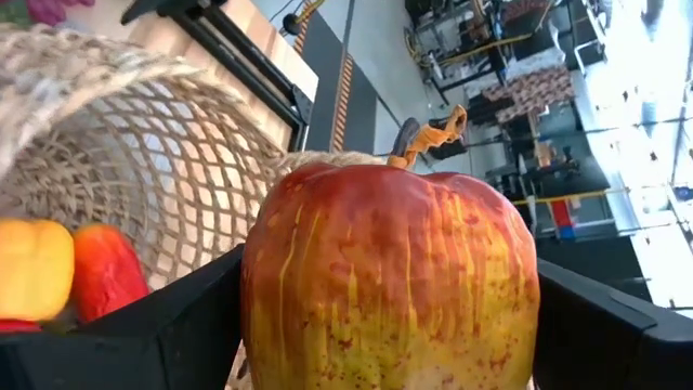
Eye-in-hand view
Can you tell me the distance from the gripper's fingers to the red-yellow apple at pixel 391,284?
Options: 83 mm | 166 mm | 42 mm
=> 42 mm
